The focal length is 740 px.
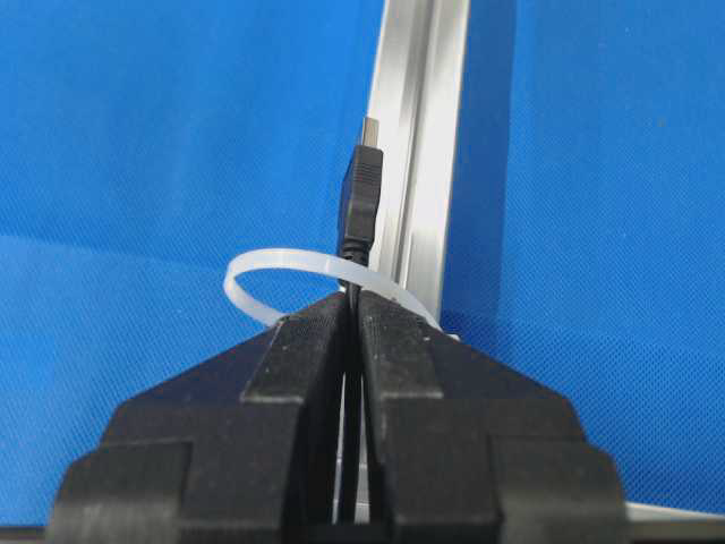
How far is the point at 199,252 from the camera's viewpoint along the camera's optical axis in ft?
0.79

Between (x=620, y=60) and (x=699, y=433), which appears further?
(x=620, y=60)

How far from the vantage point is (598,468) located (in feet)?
0.23

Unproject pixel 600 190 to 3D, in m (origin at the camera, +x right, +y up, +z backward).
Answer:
(0.086, 0.032, -0.260)

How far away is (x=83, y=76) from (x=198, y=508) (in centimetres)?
24.0

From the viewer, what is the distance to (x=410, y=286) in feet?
0.70

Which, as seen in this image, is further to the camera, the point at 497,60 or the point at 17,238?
the point at 497,60

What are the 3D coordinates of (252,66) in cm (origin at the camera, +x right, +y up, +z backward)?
(-3.9, 8.0, -27.3)

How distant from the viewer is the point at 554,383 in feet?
0.75

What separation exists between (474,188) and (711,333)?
0.09m

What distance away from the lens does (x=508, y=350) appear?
0.764 feet

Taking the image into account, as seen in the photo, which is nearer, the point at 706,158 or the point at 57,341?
the point at 57,341

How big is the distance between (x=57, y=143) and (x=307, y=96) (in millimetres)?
89

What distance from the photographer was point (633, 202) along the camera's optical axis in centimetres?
25.9

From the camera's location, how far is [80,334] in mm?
227

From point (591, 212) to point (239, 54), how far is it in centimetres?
14.1

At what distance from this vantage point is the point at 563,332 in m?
0.24
